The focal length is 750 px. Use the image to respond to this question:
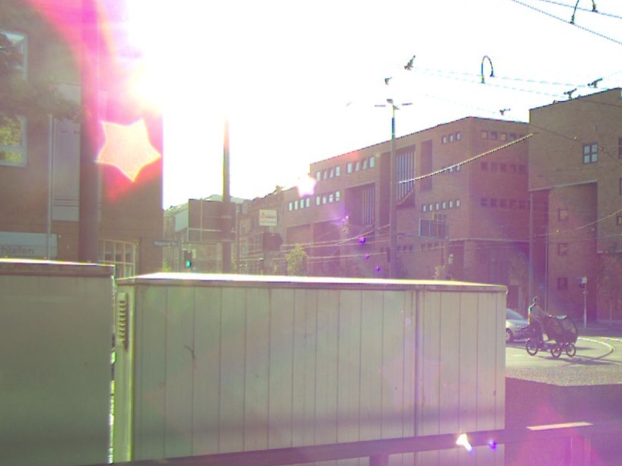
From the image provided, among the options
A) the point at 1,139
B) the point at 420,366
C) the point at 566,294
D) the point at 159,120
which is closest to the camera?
the point at 420,366

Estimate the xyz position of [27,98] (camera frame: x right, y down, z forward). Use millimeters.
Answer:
(-5381, -2441, 15342)

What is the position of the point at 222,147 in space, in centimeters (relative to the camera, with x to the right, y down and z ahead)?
(-376, -357, 3382)

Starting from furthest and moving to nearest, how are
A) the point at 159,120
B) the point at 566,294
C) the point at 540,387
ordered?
the point at 566,294 → the point at 159,120 → the point at 540,387

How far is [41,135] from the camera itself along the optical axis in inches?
1087

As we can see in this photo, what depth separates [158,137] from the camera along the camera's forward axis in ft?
95.4

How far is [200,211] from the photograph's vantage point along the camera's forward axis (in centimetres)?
3359

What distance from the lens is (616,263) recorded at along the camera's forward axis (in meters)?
59.9

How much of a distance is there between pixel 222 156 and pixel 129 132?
19.0 ft

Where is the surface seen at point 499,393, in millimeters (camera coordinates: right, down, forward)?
(3133, 2564, 12035)

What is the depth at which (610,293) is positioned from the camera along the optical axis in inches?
2640

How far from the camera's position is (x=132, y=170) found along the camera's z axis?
94.0 feet

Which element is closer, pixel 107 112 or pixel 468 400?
pixel 468 400

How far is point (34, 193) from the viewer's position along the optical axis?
27343 millimetres

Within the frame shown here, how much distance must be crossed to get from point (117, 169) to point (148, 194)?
1353 millimetres

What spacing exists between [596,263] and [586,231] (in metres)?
11.2

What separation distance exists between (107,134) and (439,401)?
20256 mm

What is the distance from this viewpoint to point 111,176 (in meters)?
28.3

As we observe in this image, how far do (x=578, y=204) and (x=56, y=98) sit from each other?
65.1m

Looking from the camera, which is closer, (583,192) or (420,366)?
(420,366)

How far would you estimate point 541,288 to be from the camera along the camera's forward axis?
6737 cm

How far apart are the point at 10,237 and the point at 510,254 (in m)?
51.9
